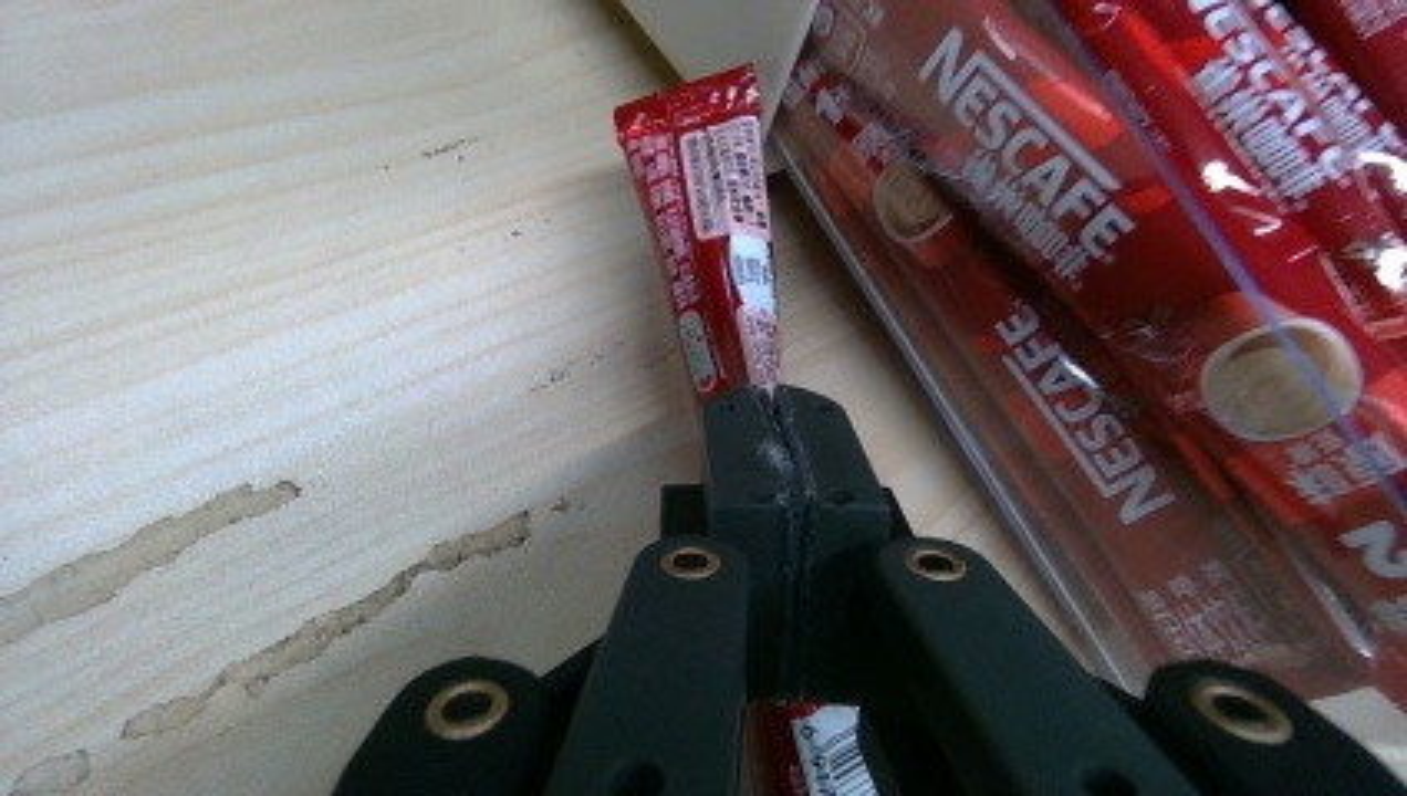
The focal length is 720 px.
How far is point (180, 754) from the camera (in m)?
0.097
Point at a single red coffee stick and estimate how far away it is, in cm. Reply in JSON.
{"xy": [711, 250], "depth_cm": 10.2}
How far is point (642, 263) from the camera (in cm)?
15.2
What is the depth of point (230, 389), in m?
0.120
